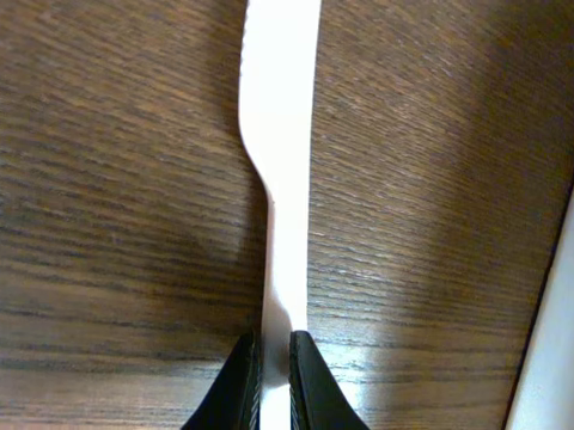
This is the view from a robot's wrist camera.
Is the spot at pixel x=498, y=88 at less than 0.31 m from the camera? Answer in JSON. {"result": true}
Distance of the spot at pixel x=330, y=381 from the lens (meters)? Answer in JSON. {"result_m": 0.068}
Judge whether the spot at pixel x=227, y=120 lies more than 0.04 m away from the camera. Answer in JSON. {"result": true}
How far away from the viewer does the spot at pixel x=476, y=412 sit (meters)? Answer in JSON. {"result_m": 0.146}
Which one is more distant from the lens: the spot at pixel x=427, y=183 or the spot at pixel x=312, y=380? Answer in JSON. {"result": "spot at pixel x=427, y=183"}
